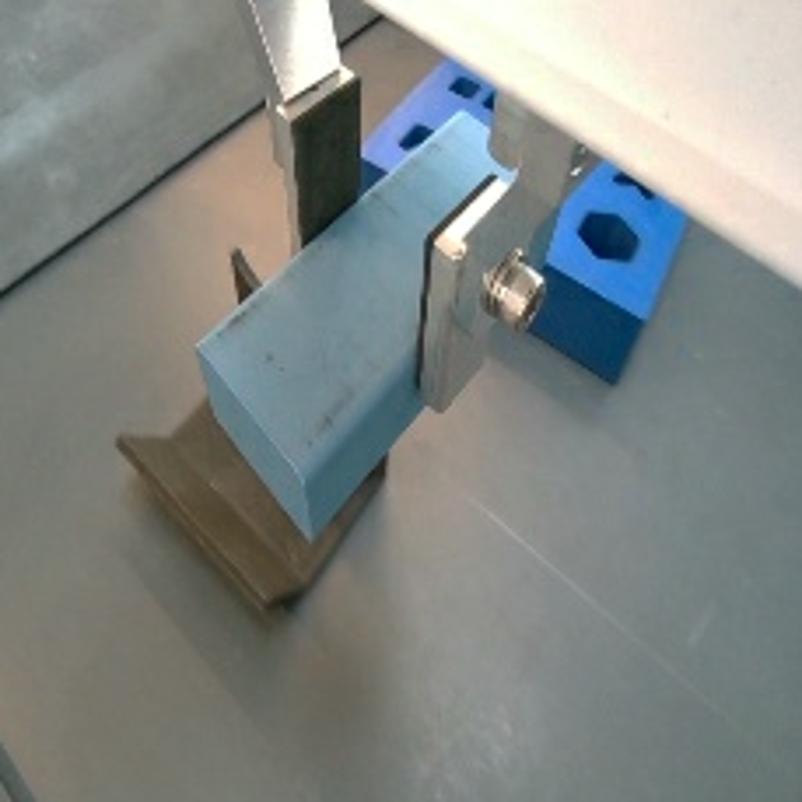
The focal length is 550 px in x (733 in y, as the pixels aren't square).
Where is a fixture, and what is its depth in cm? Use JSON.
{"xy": [229, 527], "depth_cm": 30.6}
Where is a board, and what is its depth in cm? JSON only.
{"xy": [607, 274], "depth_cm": 36.5}
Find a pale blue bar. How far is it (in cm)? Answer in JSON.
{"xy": [327, 369], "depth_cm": 12.6}
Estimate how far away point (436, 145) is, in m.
0.159
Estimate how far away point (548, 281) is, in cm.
37.6
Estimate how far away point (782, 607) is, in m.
0.312
